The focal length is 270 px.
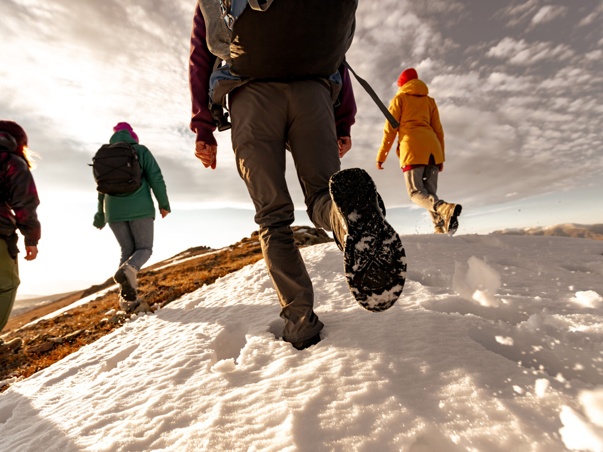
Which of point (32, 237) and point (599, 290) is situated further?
point (32, 237)

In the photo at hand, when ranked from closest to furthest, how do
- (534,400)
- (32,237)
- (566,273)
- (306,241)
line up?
1. (534,400)
2. (566,273)
3. (32,237)
4. (306,241)

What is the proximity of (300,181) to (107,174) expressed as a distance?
11.0 feet

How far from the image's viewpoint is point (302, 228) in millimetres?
15340

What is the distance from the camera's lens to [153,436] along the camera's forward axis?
3.40 ft

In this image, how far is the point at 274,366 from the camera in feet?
4.56

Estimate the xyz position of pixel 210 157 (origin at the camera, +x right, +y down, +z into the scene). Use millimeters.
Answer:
(-657, -491, 1915)

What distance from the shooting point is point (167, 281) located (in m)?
5.89

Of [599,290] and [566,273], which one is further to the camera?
[566,273]

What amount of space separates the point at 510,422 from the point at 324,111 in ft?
5.27

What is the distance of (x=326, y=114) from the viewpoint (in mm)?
1662

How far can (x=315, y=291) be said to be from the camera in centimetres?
252

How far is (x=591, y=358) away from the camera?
1055 mm

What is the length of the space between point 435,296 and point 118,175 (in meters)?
4.07

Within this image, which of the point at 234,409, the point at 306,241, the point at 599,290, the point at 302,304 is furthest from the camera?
the point at 306,241

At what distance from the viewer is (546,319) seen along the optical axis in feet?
4.52

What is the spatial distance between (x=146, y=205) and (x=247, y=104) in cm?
306

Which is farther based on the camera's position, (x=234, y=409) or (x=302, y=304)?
(x=302, y=304)

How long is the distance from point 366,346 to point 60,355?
320cm

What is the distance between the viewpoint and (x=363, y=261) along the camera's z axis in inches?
45.5

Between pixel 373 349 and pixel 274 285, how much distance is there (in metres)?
0.62

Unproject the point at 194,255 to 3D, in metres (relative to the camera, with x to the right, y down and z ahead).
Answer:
(-8.08, 2.17, 20.05)

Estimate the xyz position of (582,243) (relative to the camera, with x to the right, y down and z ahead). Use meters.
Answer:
(3.60, 0.23, 3.60)
